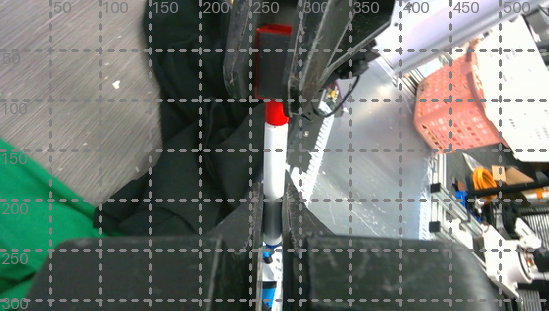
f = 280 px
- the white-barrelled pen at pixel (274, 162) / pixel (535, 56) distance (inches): 35.4
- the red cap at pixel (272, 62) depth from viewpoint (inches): 3.4
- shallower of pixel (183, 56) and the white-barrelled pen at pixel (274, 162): white-barrelled pen at pixel (274, 162)
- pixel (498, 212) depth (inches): 124.7
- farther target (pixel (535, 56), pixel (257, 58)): pixel (535, 56)
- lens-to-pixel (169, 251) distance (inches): 1.3
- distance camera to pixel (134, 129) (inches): 13.0
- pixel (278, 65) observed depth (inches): 3.4
